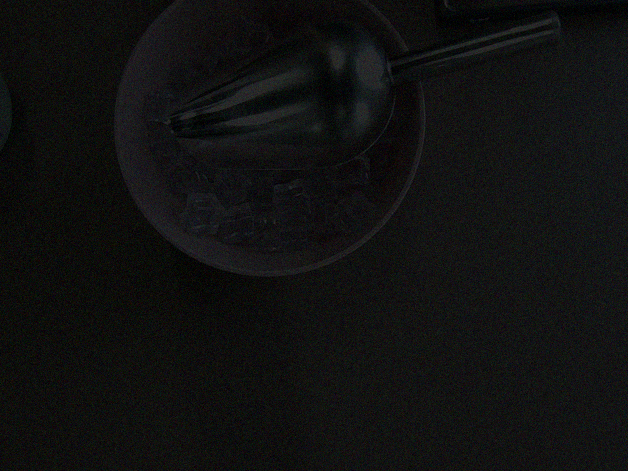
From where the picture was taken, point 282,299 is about 38.3 cm away.
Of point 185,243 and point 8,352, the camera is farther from point 8,352.
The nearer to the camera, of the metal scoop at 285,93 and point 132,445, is the metal scoop at 285,93.
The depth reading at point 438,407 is 37.5 cm.
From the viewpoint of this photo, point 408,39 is 39.2 cm away.
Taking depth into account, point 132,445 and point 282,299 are 17.5 cm apart.
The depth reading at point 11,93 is 40.0 cm.
